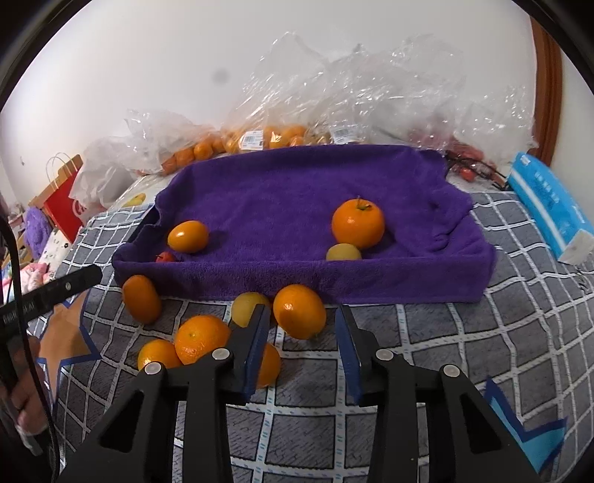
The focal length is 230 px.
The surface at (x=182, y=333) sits 0.126 metres from the camera.
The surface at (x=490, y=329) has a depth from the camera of 0.119 metres.
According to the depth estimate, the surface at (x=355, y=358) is 0.076 metres from the camera.
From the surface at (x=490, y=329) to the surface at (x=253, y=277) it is 0.179 metres.
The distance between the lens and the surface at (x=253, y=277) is 0.149 metres.
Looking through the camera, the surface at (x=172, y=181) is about 0.276 metres away.
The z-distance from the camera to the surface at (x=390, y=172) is 0.263 metres.
